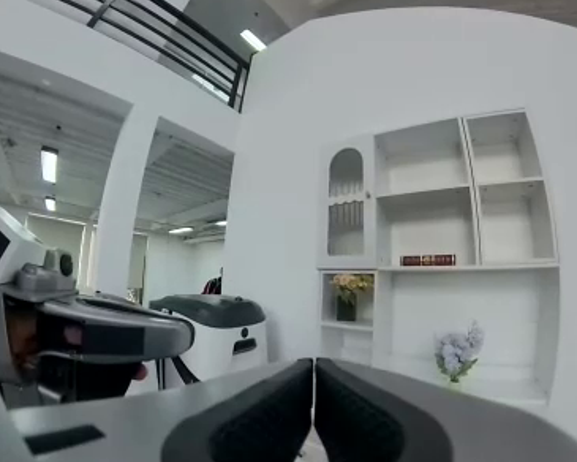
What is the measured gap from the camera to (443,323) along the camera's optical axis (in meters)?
0.920

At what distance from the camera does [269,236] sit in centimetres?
173.7

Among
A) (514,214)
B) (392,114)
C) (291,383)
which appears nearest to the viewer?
(291,383)

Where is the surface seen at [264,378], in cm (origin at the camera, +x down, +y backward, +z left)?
(5.6, -8.1, 1.0)

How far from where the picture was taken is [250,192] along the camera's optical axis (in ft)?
6.503

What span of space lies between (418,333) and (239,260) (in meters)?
1.401

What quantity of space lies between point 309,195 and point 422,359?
3.823 ft

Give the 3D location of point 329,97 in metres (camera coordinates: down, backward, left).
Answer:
(-0.982, -1.616, -0.284)

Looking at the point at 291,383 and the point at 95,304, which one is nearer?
the point at 291,383

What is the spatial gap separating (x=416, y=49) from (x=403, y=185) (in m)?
0.980

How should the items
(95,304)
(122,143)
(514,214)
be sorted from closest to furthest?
(95,304), (514,214), (122,143)

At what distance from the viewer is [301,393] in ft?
0.291

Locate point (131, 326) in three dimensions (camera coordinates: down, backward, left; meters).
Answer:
(0.060, -0.136, 0.103)

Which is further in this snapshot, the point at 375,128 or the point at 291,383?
the point at 375,128

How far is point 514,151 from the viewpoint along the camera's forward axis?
32.63 inches

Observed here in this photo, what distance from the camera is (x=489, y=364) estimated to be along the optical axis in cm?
74.4

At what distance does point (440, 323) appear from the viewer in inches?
36.57

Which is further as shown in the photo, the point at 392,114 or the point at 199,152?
the point at 199,152

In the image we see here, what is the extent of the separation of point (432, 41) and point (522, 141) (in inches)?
37.19

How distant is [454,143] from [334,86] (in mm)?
1007

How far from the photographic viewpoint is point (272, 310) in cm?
159.6

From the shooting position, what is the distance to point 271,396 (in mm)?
70

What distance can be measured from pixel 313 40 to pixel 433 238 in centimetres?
207.0
